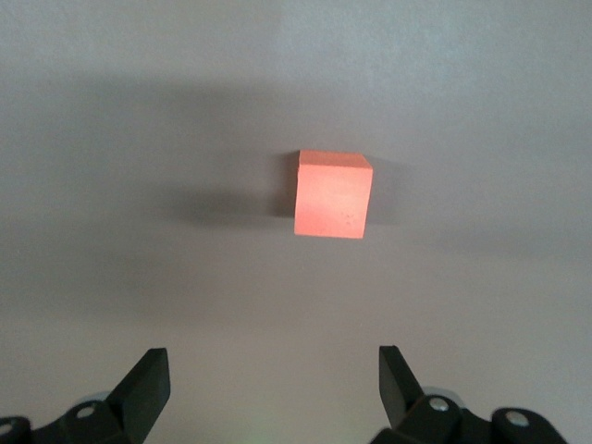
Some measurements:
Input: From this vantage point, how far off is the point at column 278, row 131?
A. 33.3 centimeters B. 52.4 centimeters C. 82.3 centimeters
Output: A.
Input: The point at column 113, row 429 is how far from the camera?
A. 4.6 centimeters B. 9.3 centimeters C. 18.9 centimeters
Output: B.
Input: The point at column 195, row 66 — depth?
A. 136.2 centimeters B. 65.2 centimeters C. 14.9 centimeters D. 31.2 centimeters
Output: D.
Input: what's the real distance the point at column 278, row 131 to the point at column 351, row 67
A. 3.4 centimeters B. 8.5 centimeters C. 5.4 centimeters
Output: B.
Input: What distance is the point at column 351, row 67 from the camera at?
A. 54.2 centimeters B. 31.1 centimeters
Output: B.
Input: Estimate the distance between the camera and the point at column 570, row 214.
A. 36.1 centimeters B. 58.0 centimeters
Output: A.
